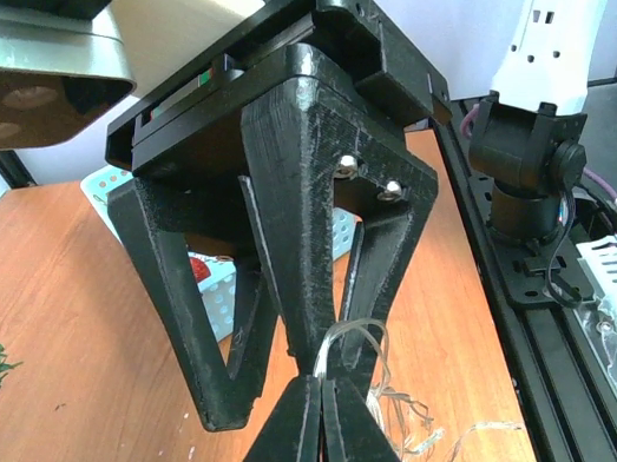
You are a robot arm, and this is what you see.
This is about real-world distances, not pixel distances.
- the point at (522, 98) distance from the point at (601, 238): 191 mm.
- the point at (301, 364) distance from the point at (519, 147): 332 mm.
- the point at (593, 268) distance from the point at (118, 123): 428 mm.
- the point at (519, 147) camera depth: 372 mm.
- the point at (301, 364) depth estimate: 107 mm.
